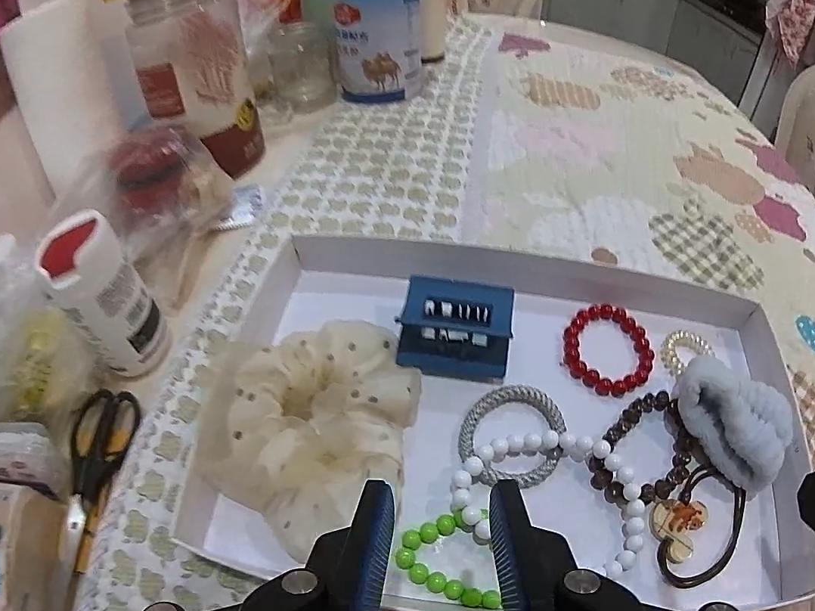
Q1. If this photo were turned upside down, which would then appear higher in it: the blue clip or the blue-grey scrunchie at (737, 426)?
A1. the blue-grey scrunchie

Q2. If the cream scrunchie at (308, 418) were pushed directly away from the blue clip, would it move to the left or right in the image?
A2. left

Q3. After a horizontal flip of the image, would the blue clip sit on the left side of the blue-grey scrunchie at (737, 426)?
A3. no

